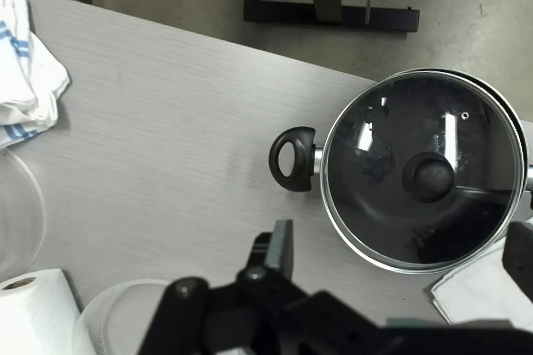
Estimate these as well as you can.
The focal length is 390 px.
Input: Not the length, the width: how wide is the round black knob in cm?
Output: About 5.6 centimetres.
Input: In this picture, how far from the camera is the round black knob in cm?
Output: About 42.3 centimetres.
